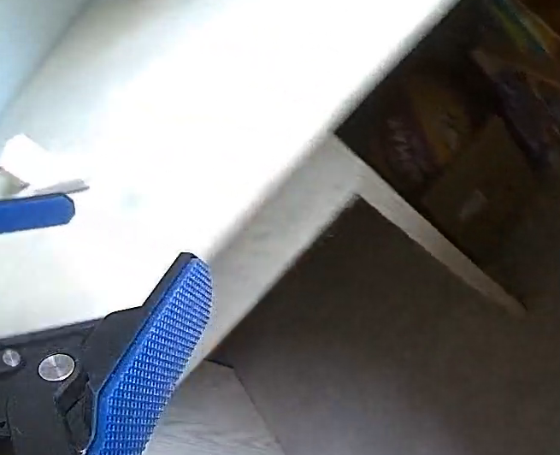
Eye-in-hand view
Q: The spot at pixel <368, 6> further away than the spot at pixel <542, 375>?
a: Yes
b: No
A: b: No
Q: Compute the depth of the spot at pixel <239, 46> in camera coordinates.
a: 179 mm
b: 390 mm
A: b: 390 mm
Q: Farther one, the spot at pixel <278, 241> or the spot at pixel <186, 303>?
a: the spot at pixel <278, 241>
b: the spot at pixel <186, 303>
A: a: the spot at pixel <278, 241>
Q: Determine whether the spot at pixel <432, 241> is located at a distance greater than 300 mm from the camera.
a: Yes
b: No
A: a: Yes
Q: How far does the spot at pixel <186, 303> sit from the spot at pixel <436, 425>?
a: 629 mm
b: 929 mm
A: b: 929 mm
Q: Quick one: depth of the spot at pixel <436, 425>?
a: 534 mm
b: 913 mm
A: b: 913 mm
